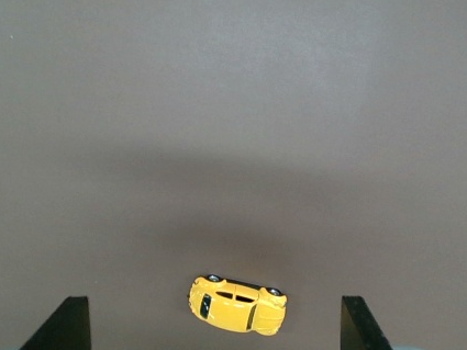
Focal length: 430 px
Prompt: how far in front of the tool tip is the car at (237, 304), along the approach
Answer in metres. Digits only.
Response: 0.265

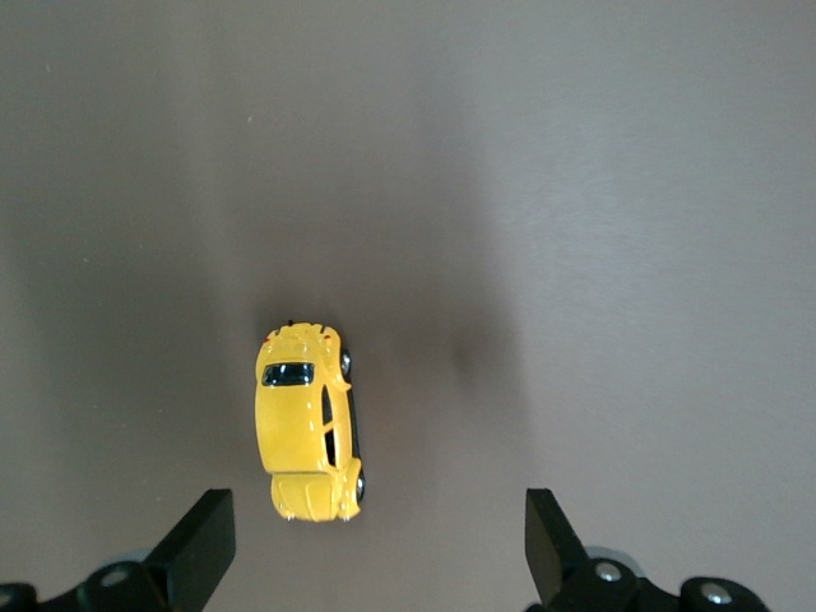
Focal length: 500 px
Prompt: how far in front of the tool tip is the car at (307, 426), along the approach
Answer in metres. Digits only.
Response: 0.067

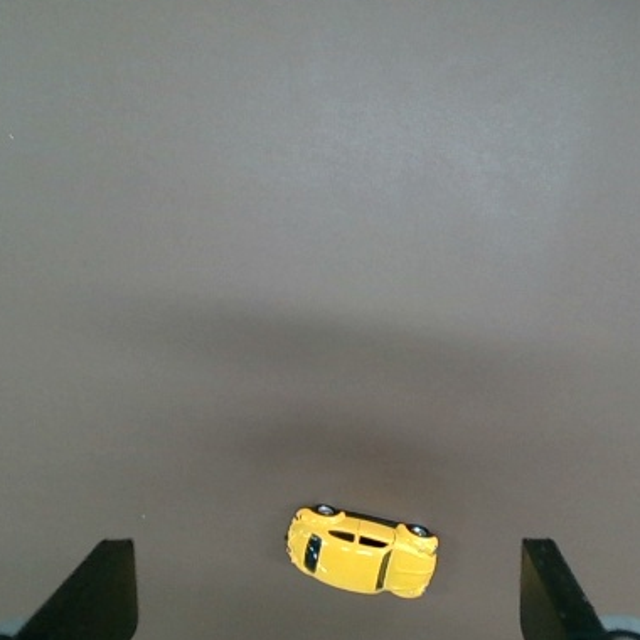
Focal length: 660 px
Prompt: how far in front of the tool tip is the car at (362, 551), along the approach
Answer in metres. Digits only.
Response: 0.262

